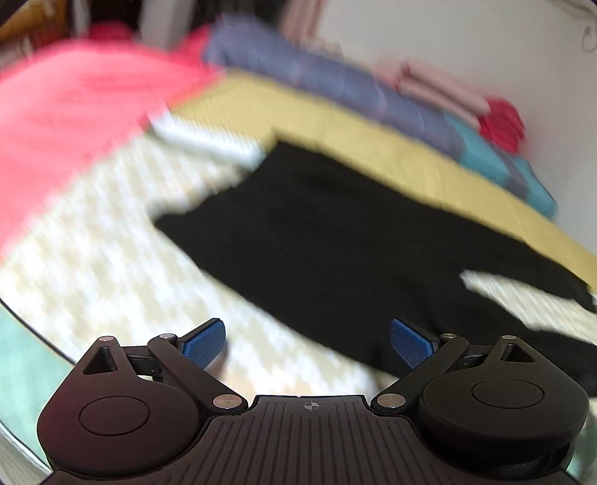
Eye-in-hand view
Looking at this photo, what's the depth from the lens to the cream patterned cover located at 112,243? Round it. Approx. 7 inches
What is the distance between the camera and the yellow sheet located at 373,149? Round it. Approx. 18 inches
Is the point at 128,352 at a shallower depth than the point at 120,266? Yes
